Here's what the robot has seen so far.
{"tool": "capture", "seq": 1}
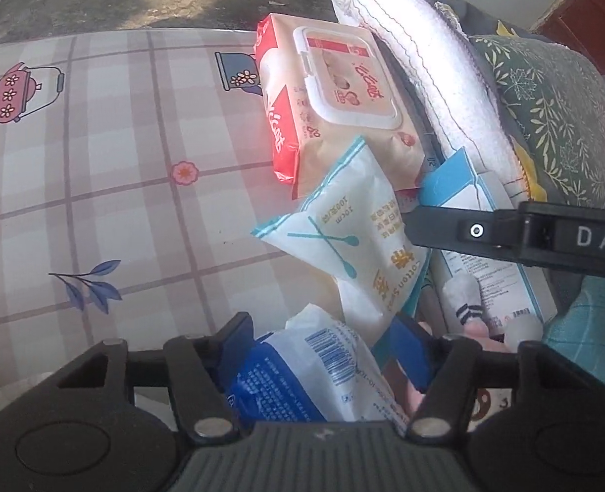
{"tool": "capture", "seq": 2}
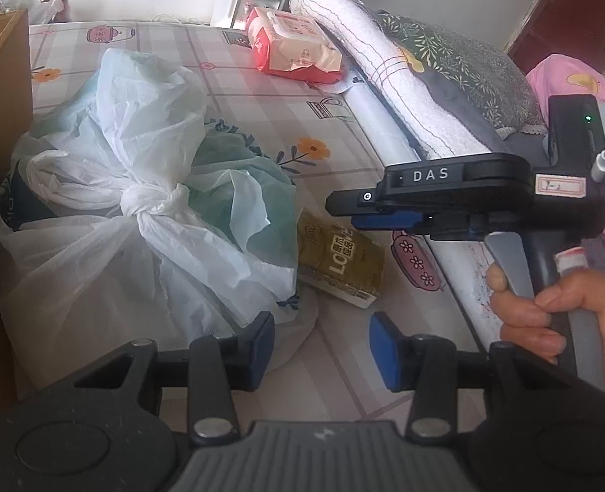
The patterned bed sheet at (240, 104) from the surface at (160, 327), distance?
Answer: 31 centimetres
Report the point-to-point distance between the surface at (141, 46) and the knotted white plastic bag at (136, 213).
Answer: 40 centimetres
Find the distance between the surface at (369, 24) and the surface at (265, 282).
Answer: 47 centimetres
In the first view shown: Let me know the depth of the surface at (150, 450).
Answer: 5 centimetres
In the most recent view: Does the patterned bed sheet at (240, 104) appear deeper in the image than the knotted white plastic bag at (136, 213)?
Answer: yes
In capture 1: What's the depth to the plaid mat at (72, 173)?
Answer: 23 centimetres
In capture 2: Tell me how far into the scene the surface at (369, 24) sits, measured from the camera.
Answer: 47 centimetres
